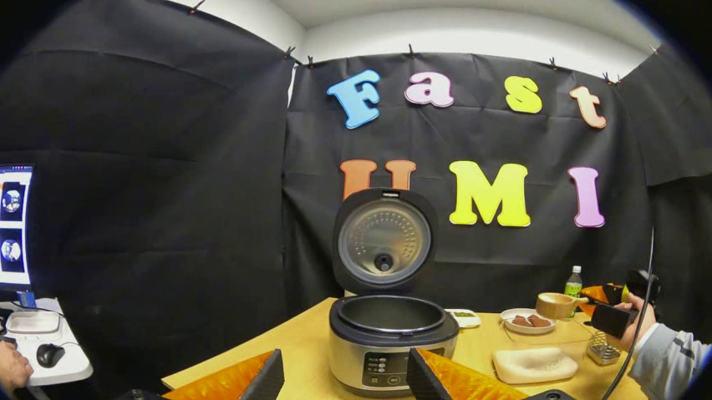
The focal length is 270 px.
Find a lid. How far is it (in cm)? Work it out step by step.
Pixel: (385, 217)
Endpoints: (333, 241), (434, 241)
Apparent size = 434 - 333 = 101 px
Actual size ~ 19.5 cm
Distance from the camera = focal length * actual size / apparent size = 270 * 19.5 / 101 = 52.1 cm
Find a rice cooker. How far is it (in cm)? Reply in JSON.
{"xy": [389, 324], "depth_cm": 40.2}
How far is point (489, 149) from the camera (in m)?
0.94
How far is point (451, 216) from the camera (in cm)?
98.2
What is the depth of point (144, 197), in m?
0.66
